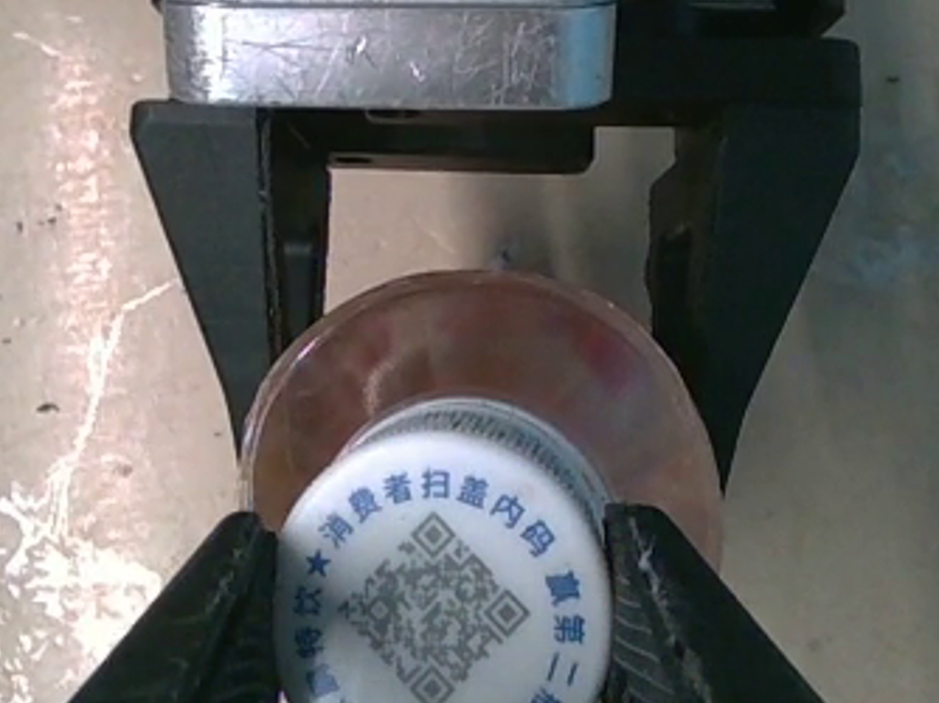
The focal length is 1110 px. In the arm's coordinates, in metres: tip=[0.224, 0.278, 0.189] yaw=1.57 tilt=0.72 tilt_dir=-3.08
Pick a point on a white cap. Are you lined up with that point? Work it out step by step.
White cap: at (442, 591)
Spot straight below the gripper: (444, 566)
Offset right in the image ≈ 0.000 m
Offset up in the image ≈ -0.001 m
Image right, in the arm's axes = (cos(yaw), sin(yaw)) = (cos(1.57), sin(1.57)) = (0.001, 1.000)
Image up, in the arm's axes = (-sin(yaw), cos(yaw)) = (-1.000, 0.001)
Move = offset right × image right + offset up × image up = 0.000 × (0.001, 1.000) + (-0.001) × (-1.000, 0.001) = (0.001, 0.000) m
Goal = tip + move = (0.224, 0.278) + (0.001, 0.000) = (0.225, 0.278) m
Distance to move = √(0.001² + 0.000²) = 0.001 m
Lined up (within 0.02 m)? 0.001 < 0.02, so yes
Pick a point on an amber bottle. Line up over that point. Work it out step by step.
Amber bottle: at (366, 383)
Spot straight below the gripper: (444, 566)
Offset right in the image ≈ -0.012 m
Offset up in the image ≈ 0.018 m
Image right, in the arm's axes = (cos(yaw), sin(yaw)) = (cos(1.57), sin(1.57)) = (0.001, 1.000)
Image up, in the arm's axes = (-sin(yaw), cos(yaw)) = (-1.000, 0.001)
Move = offset right × image right + offset up × image up = -0.012 × (0.001, 1.000) + 0.018 × (-1.000, 0.001) = (-0.018, -0.012) m
Goal = tip + move = (0.224, 0.278) + (-0.018, -0.012) = (0.206, 0.266) m
Distance to move = √((-0.018)² + (-0.012)²) = 0.022 m
Already lined up (within 0.02 m)? 0.022 ≥ 0.02, so no
